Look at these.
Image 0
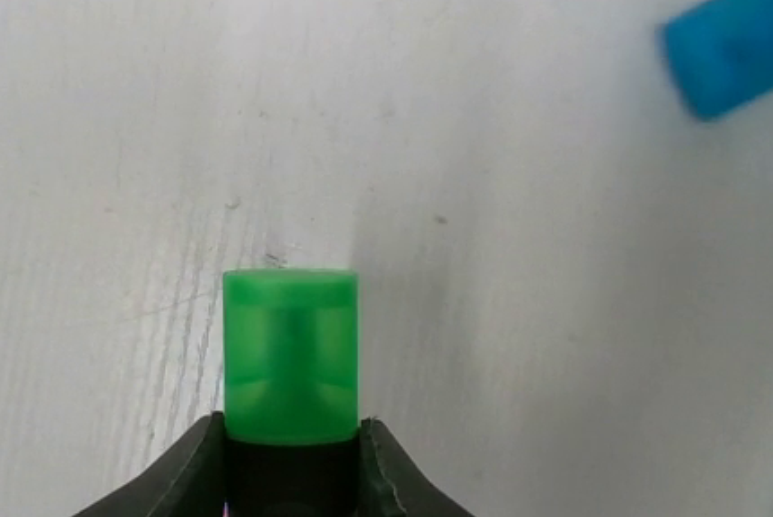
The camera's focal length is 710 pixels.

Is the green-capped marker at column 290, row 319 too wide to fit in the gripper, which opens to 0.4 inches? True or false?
True
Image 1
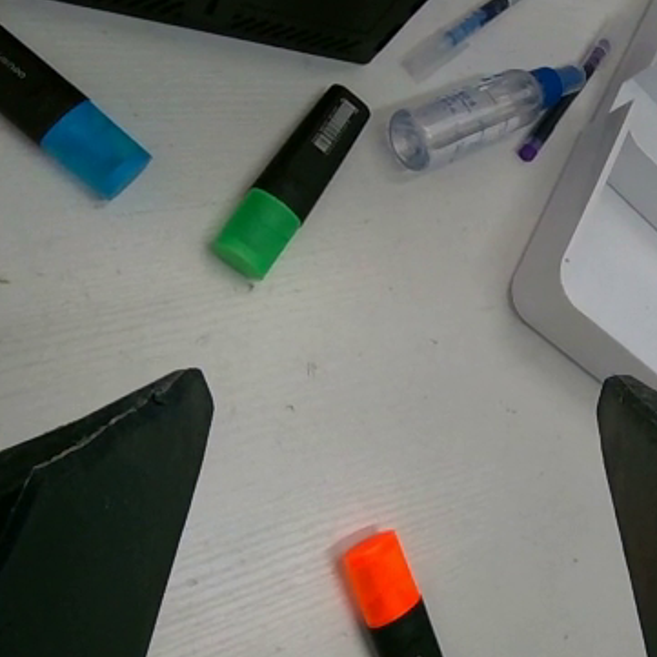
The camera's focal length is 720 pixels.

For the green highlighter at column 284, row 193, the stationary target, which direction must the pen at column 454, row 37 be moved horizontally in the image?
Left
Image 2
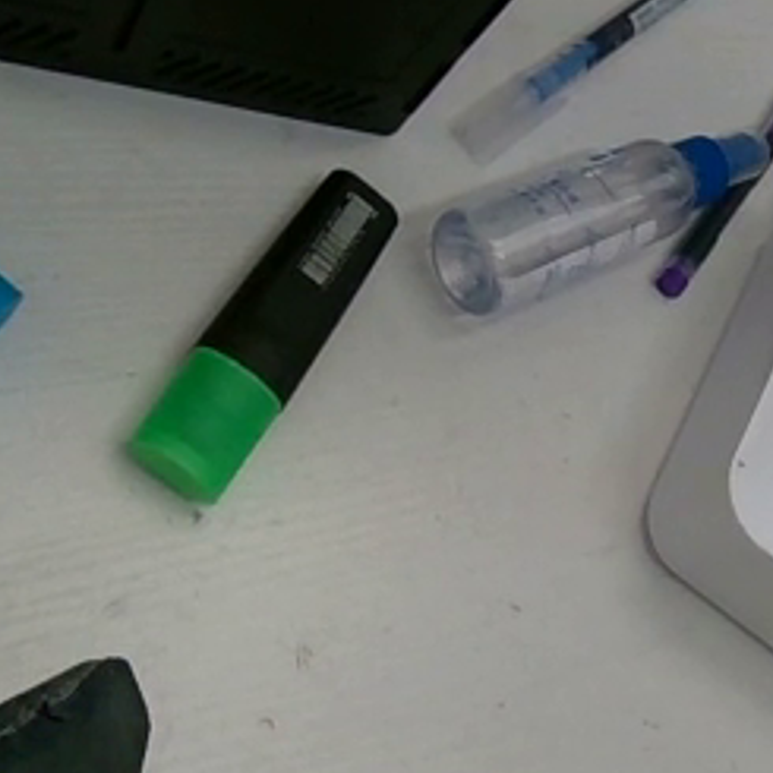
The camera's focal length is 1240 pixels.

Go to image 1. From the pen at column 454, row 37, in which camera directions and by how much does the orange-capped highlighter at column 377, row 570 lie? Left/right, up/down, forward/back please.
Left by 1.4 inches, down by 10.2 inches, back by 3.3 inches
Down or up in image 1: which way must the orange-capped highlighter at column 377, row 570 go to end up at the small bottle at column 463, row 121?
Up
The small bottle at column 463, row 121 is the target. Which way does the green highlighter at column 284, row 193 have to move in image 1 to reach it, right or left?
Right
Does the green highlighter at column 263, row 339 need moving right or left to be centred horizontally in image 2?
Right
